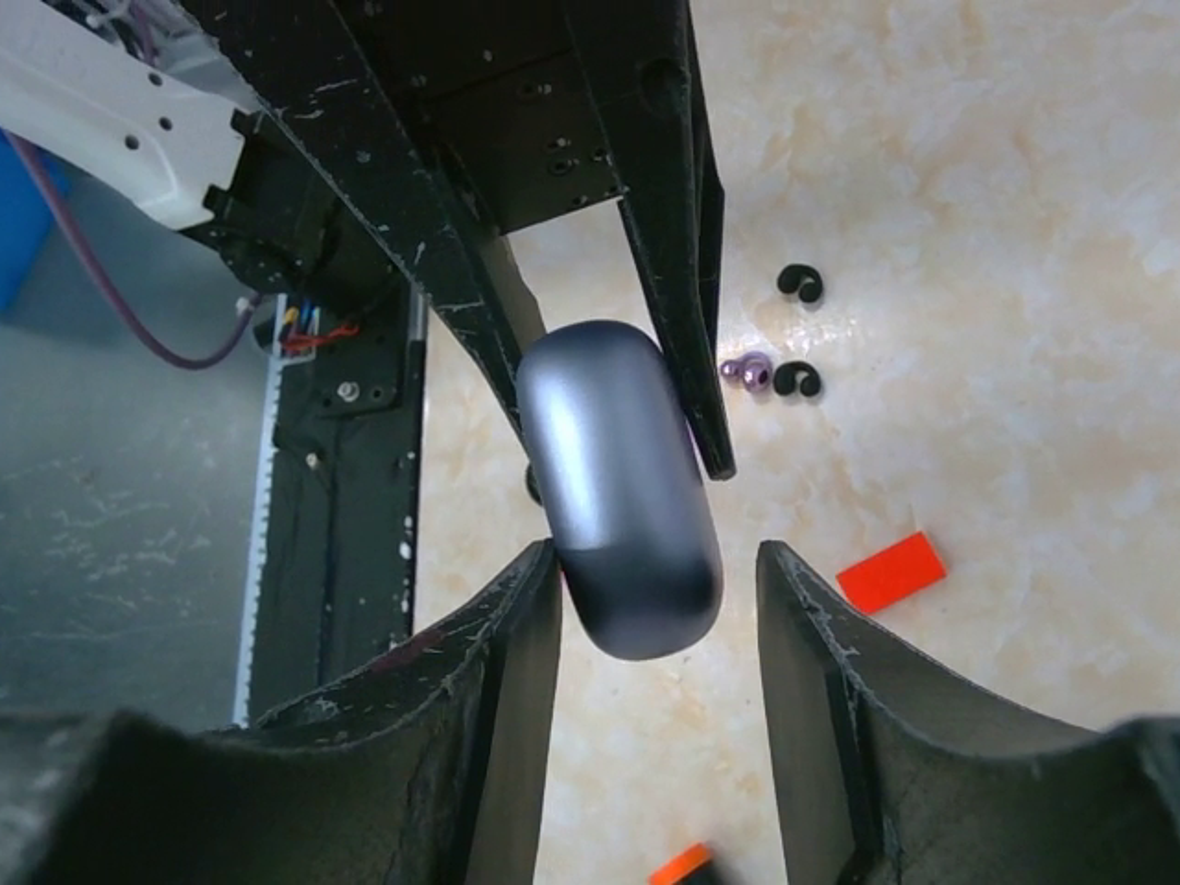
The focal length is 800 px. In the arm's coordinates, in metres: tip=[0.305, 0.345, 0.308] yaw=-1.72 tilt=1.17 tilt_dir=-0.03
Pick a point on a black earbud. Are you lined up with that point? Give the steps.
Black earbud: pixel (795, 377)
Where the gripper would land if it went straight down: (663, 557)
Gap right in the picture ≈ -0.008 m, after correcting for the viewing angle (in raw pixels, the point is right of the landing spot)
Gap up in the picture ≈ 0.145 m
Picture right, in the arm's axes = (cos(yaw), sin(yaw)) = (cos(-1.72), sin(-1.72)) = (-0.149, -0.989)
Picture up, in the arm's axes = (-sin(yaw), cos(yaw)) = (0.989, -0.149)
Move = gap right × picture right + gap up × picture up = -0.008 × (-0.149, -0.989) + 0.145 × (0.989, -0.149) = (0.145, -0.014) m
Target = tip + move = (0.305, 0.345) + (0.145, -0.014) = (0.450, 0.331) m
Length of the move = √(0.145² + (-0.014)²) = 0.146 m
Lined up (within 0.02 m)? 0.146 ≥ 0.02, so no
